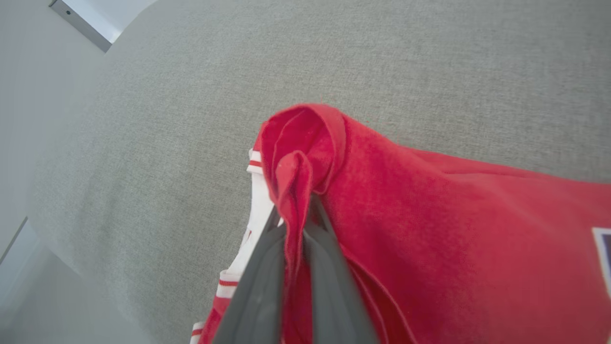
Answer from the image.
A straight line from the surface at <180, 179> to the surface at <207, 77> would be 11.6 cm long.
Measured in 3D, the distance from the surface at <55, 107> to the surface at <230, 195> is 103.4 cm.
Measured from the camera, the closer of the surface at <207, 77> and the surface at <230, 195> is the surface at <230, 195>.
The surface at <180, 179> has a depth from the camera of 21.8 cm.
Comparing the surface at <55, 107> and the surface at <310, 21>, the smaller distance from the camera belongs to the surface at <310, 21>.
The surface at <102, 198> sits 25.7 cm from the camera.
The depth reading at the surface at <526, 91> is 14.6 cm.
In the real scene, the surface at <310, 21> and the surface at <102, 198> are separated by 29.3 cm, point to point.
